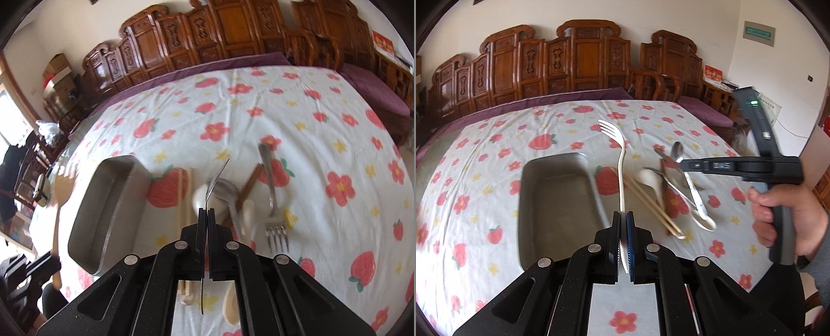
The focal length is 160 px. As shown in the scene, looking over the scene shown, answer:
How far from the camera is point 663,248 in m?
0.075

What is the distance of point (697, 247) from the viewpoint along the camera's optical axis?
22.7cm

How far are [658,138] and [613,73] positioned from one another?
997mm

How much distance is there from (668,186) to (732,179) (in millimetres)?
212

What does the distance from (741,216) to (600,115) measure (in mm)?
529

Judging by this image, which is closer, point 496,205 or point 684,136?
point 496,205

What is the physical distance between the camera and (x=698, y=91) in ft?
4.655

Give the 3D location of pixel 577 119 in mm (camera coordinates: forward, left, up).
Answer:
(511, 153, 164)

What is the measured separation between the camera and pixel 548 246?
0.202 m

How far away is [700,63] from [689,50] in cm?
18.8

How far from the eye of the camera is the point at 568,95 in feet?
3.405

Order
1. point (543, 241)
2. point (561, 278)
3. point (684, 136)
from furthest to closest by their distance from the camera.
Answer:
point (684, 136) > point (543, 241) > point (561, 278)

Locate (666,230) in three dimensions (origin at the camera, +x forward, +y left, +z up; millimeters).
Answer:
(249, -72, -104)

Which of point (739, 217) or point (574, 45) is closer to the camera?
point (739, 217)

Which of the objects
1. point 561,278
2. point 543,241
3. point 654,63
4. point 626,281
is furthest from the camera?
point 654,63

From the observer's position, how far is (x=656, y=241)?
0.233 m

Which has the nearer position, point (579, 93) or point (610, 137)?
point (610, 137)

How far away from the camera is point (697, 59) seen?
4.129 ft

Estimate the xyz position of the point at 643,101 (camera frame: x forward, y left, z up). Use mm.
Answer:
(723, -97, 319)

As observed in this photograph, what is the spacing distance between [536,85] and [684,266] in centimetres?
137.8

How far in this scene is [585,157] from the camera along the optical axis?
0.285 m

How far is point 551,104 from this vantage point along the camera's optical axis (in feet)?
2.988

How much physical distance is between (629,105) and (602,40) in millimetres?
851
